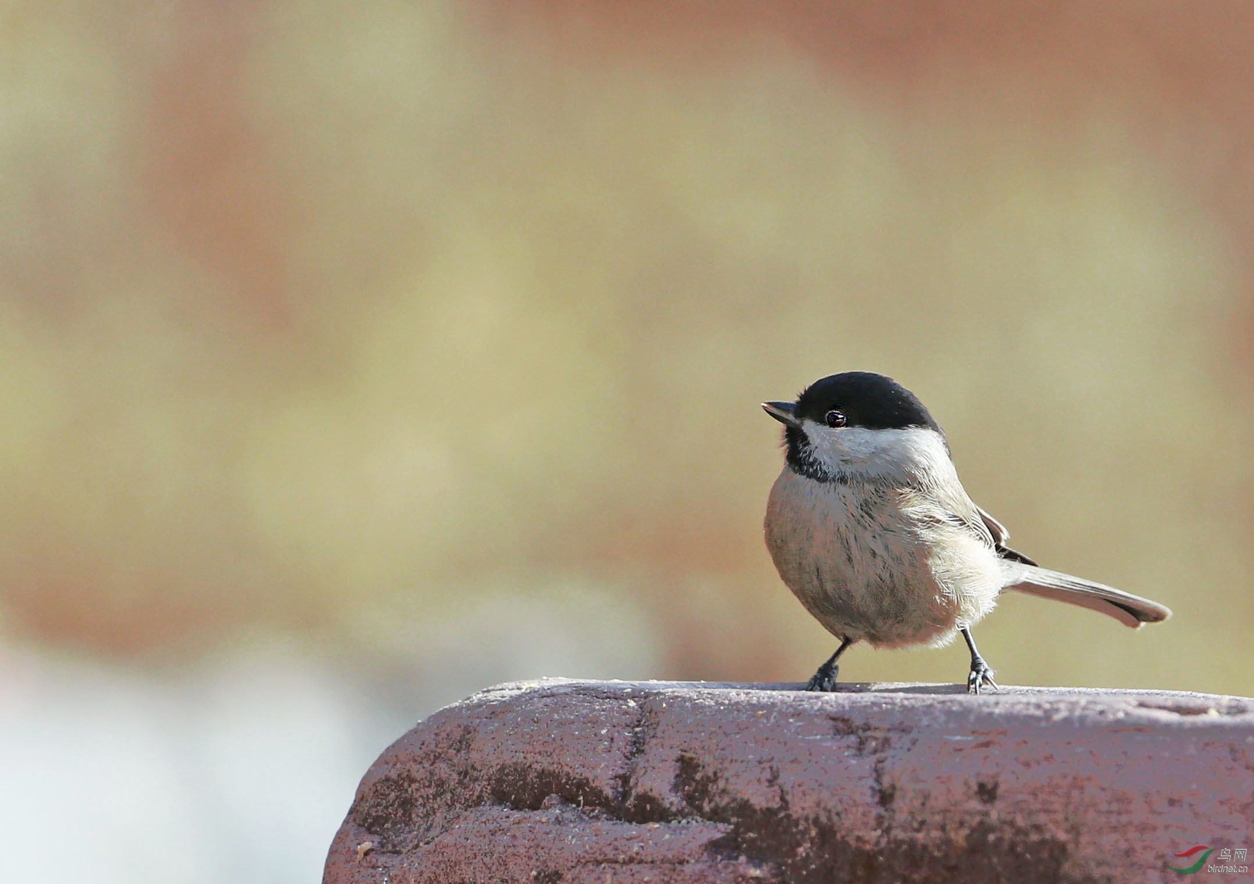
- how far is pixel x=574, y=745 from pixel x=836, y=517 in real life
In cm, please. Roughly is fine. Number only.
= 9
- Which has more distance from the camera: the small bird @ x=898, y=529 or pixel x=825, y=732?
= small bird @ x=898, y=529
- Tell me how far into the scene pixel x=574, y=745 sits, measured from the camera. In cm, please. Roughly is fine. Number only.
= 27
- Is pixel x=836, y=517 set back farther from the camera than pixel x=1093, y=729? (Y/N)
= Y
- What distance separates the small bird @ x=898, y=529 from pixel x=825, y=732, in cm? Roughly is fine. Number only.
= 9
